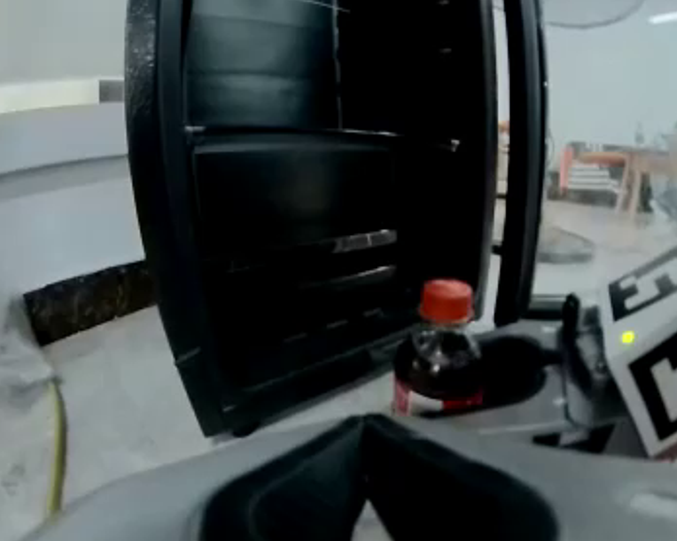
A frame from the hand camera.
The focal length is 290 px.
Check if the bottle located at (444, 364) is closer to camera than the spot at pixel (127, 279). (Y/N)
Y

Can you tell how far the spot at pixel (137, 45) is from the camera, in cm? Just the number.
12.9

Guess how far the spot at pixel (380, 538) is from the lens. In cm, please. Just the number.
15.7

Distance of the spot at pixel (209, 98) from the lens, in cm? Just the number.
41.1

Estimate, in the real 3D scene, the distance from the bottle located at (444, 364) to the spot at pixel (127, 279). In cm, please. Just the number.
58.8

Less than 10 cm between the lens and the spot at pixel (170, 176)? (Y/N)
N

